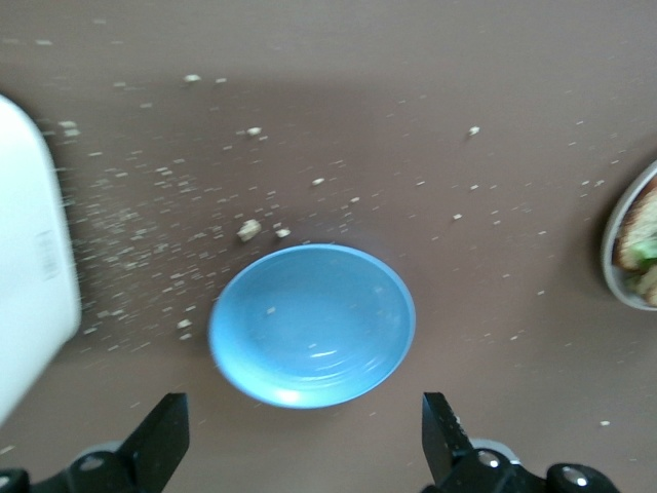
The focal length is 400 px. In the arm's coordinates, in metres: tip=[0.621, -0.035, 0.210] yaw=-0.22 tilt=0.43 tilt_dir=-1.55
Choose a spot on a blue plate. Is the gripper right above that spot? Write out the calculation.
Blue plate: pixel (313, 324)
Spot straight below the gripper: (292, 206)
Offset right in the image ≈ 0.013 m
Offset up in the image ≈ -0.127 m
Image right, in the arm's axes = (cos(yaw), sin(yaw)) = (cos(-0.22), sin(-0.22)) = (0.976, -0.218)
Image up, in the arm's axes = (-sin(yaw), cos(yaw)) = (0.218, 0.976)
Move = offset right × image right + offset up × image up = 0.013 × (0.976, -0.218) + (-0.127) × (0.218, 0.976) = (-0.015, -0.127) m
New position = tip + move = (0.621, -0.035) + (-0.015, -0.127) = (0.606, -0.162) m
Distance to move = √((-0.015)² + (-0.127)²) = 0.128 m
Lined up (within 0.02 m)? 0.128 ≥ 0.02, so no
